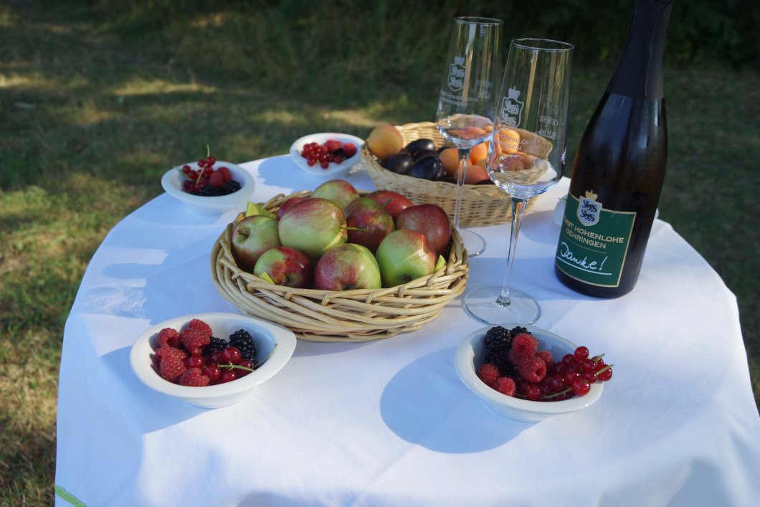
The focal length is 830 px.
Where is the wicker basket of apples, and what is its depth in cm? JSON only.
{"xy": [341, 262], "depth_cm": 74.5}
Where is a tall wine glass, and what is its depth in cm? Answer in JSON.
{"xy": [526, 155], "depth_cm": 73.5}
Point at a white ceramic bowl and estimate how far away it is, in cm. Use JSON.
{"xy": [224, 331], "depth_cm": 72.0}
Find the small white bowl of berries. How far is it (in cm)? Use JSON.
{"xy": [211, 356], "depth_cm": 68.1}
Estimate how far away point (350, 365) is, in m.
0.730
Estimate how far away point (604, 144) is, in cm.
81.5
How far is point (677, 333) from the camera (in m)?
0.791
